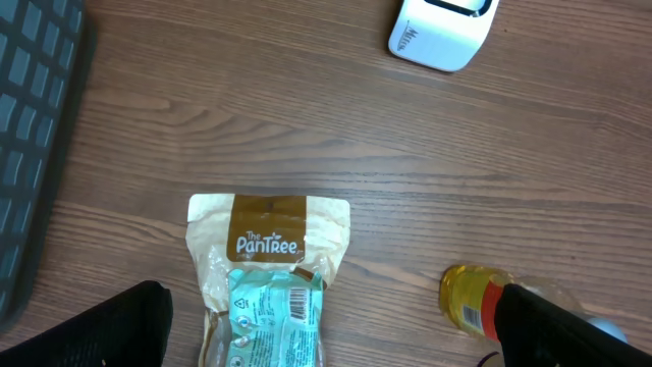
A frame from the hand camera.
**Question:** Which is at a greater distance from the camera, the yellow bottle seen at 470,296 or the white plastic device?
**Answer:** white plastic device

